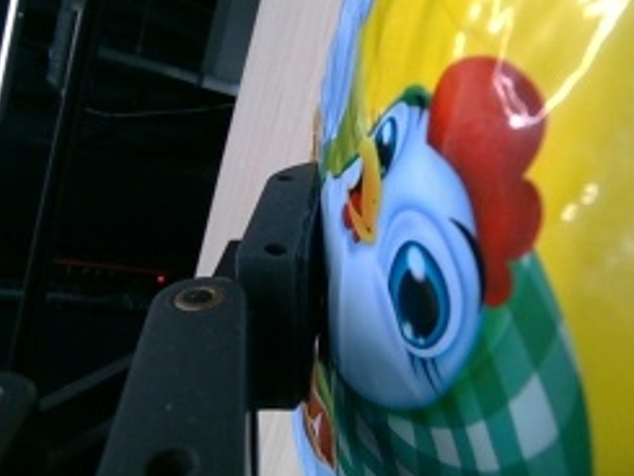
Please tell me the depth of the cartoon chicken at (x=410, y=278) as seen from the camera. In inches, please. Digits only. 2.9
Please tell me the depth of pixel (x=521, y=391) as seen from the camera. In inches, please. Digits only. 2.3
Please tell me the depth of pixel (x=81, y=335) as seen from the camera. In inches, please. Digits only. 64.5
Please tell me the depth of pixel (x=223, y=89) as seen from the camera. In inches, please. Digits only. 65.2
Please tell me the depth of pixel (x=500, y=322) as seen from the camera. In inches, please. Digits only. 2.4
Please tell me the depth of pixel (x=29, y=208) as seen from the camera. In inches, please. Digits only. 66.9
